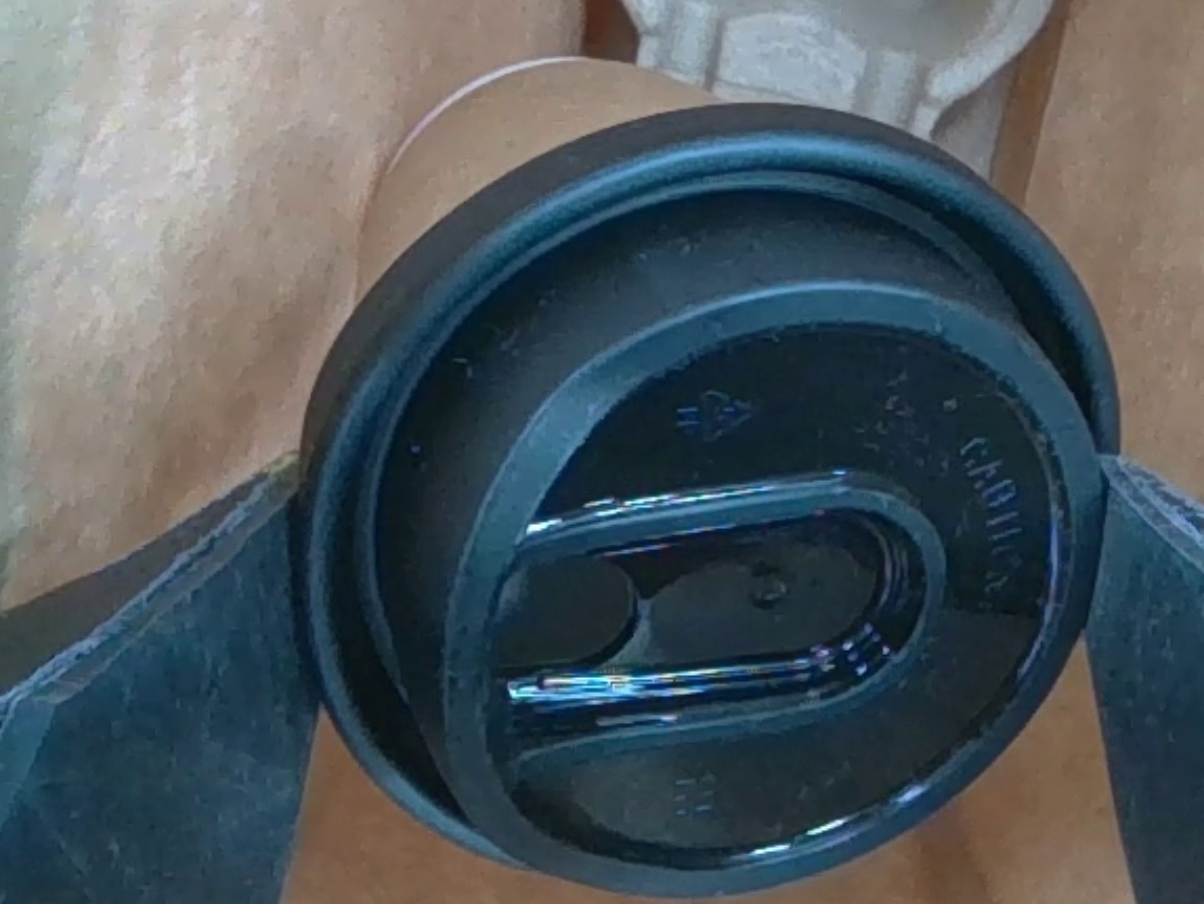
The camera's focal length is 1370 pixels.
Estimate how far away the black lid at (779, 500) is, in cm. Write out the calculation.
Physical size ≈ 7.5 cm
Opposite edges: (303, 500), (1100, 500)
Size in the image = 1100 − 303 = 797 px
Depth = focal length × physical size / size in the image = 1370 × 7.5 / 797 = 12.9 cm
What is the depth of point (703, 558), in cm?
12.6
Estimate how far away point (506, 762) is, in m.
0.12
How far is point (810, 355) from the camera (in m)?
0.12
